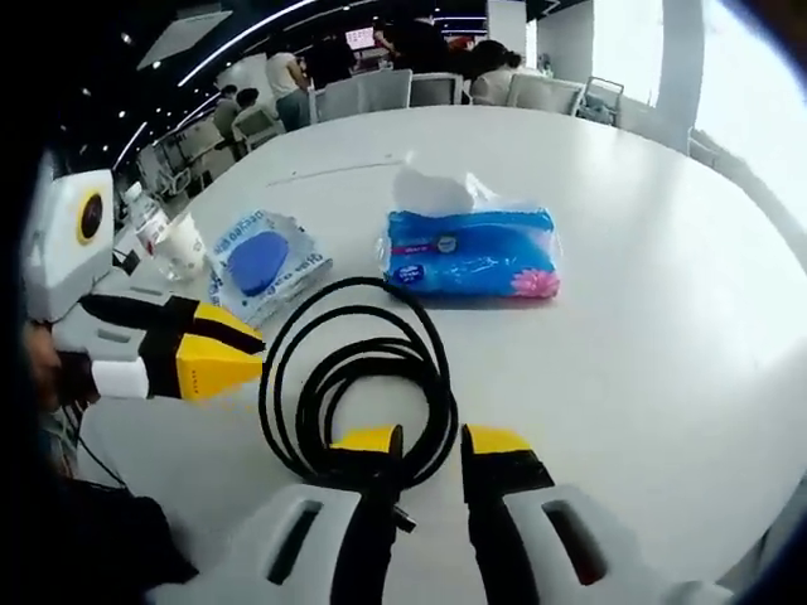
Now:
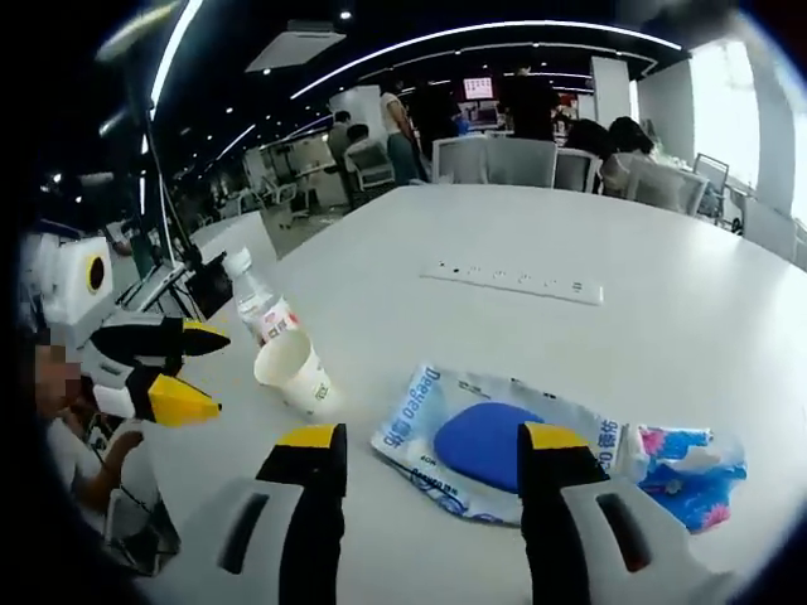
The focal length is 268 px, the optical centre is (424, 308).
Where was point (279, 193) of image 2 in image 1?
[174, 183]
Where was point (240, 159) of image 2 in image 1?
[135, 162]
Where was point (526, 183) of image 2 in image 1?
[389, 109]
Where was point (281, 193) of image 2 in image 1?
[177, 182]
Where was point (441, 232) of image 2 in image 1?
[297, 155]
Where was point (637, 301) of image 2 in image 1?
[453, 152]
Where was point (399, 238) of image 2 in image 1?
[263, 169]
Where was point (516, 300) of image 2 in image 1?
[337, 174]
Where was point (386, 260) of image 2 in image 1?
[250, 185]
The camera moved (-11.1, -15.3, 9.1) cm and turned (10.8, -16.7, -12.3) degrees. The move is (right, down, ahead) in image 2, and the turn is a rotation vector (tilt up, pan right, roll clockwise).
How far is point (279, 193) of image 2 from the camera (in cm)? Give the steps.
Match in image 1: (174, 183)
Lens distortion: too large to triangulate
Depth by eye ≈ 365.5 cm
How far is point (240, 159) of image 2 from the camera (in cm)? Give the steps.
Match in image 1: (135, 162)
Lens distortion: too large to triangulate
Depth by eye ≈ 340.5 cm
